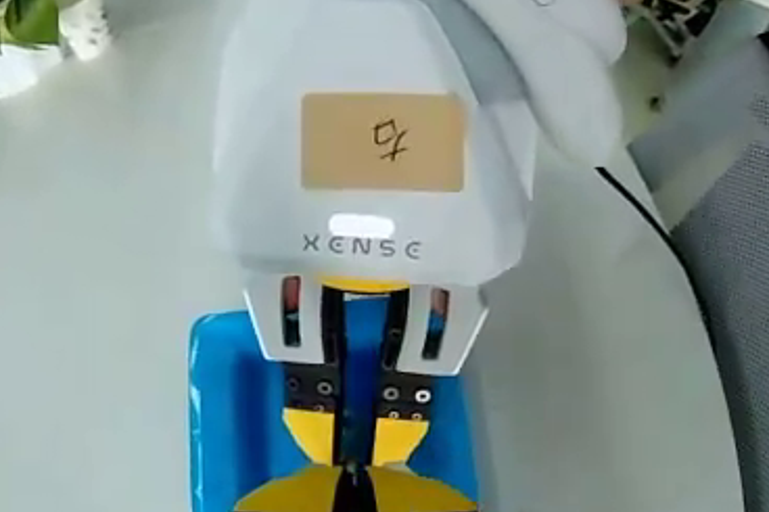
[INFO] the tan rectangular paper sticker long side: 2.5 cm
[INFO] nearer of the blue container and the tan rectangular paper sticker: the tan rectangular paper sticker
